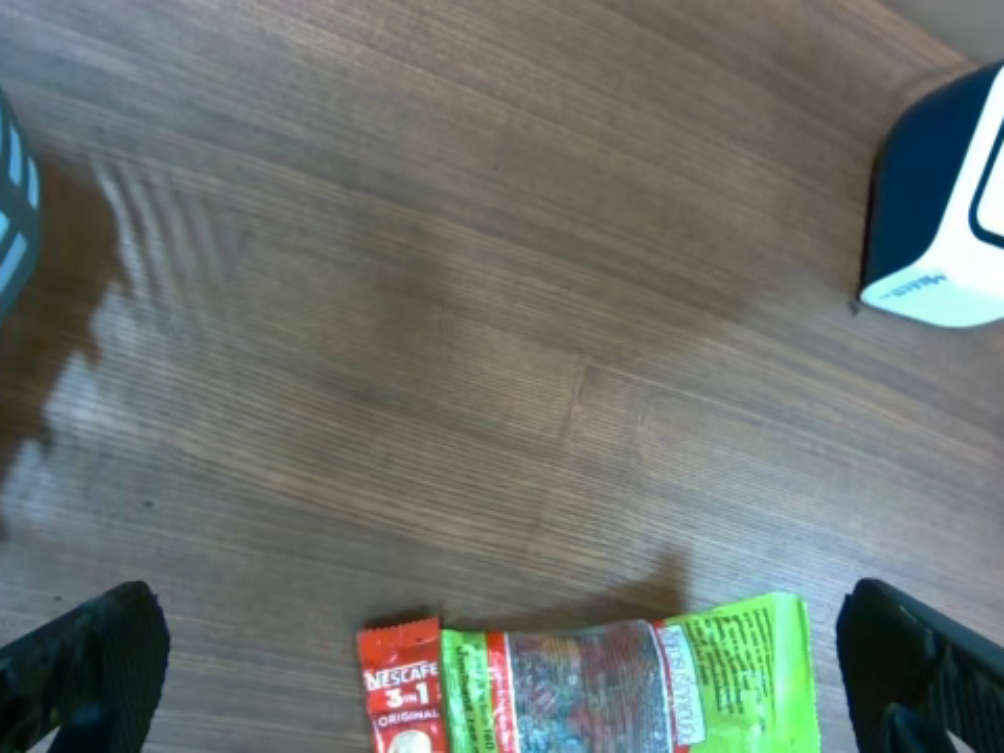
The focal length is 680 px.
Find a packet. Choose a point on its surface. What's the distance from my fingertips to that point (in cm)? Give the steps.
Where the fingertips would meet: at (500, 618), depth ~ 9.5 cm
Packet: at (693, 682), depth ~ 28.6 cm
Ahead = object depth - fingertip depth = 28.6 - 9.5 = 19.1 cm
Right of the fingertips ~ 8.0 cm
Down from the fingertips ~ 9.5 cm
Total distance = sqrt(ahead**2 + right**2 + down**2) = sqrt(19.1**2 + 8.0**2 + 9.5**2) = 22.8 cm
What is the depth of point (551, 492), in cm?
31.9
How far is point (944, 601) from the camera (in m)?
0.38
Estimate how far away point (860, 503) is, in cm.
37.3
